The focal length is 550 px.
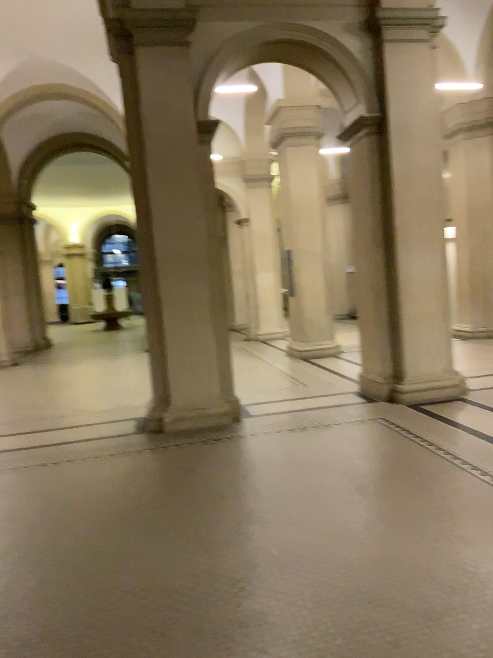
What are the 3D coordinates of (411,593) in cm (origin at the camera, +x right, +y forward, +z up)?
(75, 249, -124)

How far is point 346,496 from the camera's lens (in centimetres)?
366

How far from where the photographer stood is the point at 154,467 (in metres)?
4.58

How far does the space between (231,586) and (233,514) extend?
847 mm

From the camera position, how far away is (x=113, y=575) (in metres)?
2.87

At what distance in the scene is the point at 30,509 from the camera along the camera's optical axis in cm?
392

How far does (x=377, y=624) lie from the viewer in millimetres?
2289

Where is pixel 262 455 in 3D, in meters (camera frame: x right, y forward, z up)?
(0.14, 4.70, -1.14)

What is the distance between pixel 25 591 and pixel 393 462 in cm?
270

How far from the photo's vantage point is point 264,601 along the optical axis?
254 centimetres

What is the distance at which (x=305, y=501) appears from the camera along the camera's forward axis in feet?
12.0

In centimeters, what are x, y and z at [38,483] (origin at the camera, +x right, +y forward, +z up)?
(-168, 445, -131)

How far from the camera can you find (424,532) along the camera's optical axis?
3064 millimetres

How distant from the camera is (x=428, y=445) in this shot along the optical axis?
459 cm
